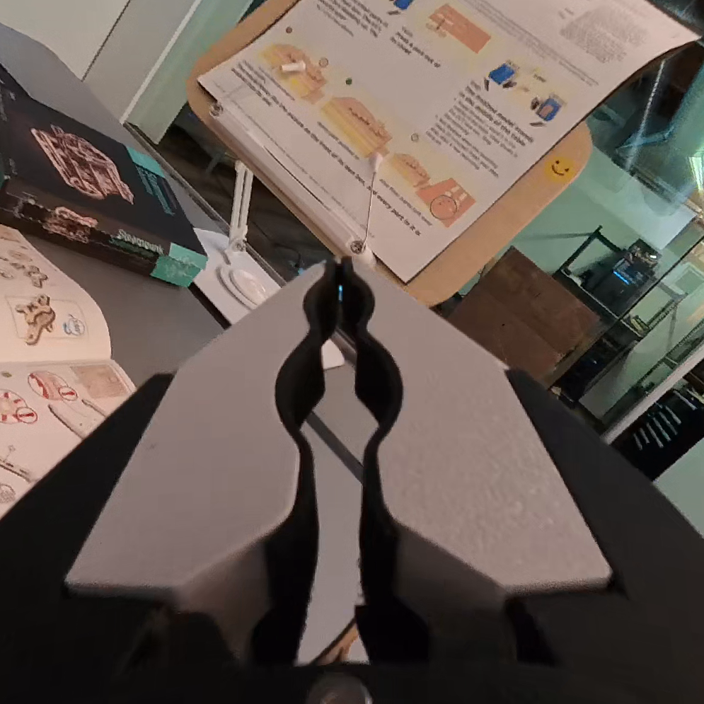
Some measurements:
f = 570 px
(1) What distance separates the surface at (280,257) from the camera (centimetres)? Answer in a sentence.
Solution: The camera sees the surface at (280,257) at a depth of 353.9 centimetres.
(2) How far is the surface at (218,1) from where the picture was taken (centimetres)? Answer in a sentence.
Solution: In this image, the depth of the surface at (218,1) is roughly 322.9 centimetres.
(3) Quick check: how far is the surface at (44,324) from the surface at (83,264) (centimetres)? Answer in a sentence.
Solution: The estimated distance from the surface at (83,264) to the surface at (44,324) is 11.8 centimetres.
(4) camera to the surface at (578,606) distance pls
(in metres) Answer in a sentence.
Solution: The surface at (578,606) is at a depth of 0.065 metres.
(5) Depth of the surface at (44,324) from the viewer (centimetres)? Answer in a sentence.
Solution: From the viewpoint of this photo, the surface at (44,324) is 33.1 centimetres away.
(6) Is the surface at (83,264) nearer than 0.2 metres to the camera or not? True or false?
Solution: False
